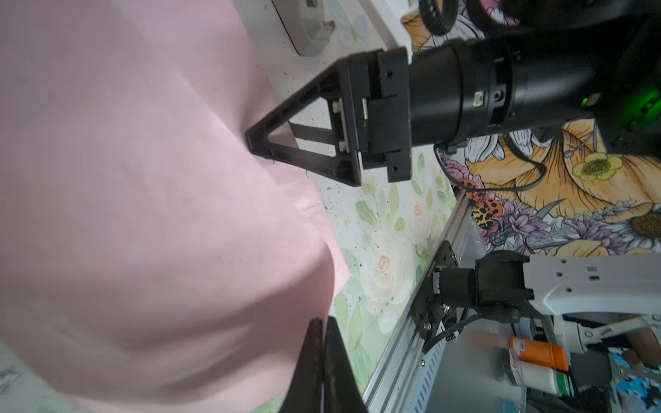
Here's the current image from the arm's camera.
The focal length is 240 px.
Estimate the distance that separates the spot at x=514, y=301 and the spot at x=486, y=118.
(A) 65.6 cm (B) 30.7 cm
B
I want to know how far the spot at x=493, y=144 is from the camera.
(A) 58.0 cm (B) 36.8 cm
A
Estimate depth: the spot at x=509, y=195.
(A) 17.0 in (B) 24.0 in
B
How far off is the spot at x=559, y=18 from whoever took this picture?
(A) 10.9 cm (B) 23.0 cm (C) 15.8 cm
A
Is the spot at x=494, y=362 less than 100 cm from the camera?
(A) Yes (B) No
A
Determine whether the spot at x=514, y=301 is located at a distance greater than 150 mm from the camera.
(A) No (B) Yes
B
